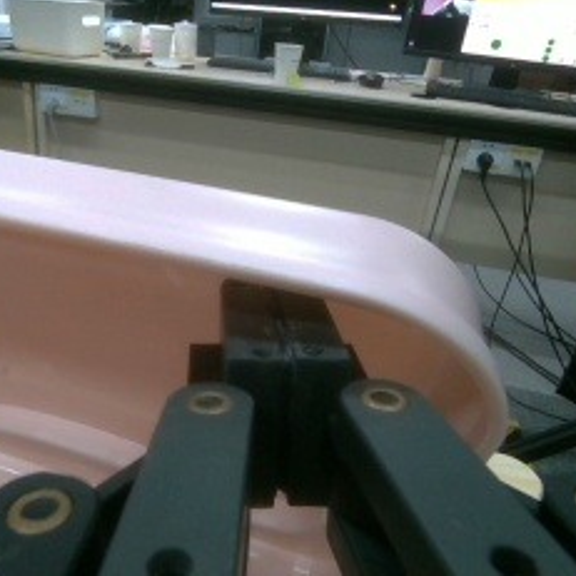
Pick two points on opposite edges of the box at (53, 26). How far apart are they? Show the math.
Real size ≈ 26.1 cm
Opposite edges: (11, 26), (103, 26)
Apparent size = 103 - 11 = 92 px
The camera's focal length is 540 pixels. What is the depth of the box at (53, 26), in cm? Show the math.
Depth = focal length * real size / apparent size = 540 * 26.1 / 92 = 153.2 cm
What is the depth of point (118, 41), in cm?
180.1
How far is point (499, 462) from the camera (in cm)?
42.4
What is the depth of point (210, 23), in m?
2.314
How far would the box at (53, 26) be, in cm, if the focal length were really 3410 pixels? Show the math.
Depth = focal length * real size / apparent size = 3410 * 26.1 / 92 = 967.4 cm
